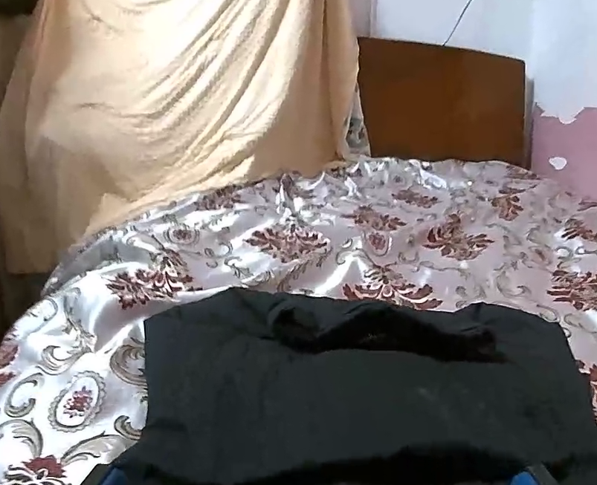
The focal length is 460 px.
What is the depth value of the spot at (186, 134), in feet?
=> 4.1 ft.
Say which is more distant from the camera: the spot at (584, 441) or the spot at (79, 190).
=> The spot at (79, 190).
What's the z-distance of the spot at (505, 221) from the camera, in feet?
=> 3.4 ft.
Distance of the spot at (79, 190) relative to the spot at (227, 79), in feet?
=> 1.7 ft.
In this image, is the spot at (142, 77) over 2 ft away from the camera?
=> Yes.
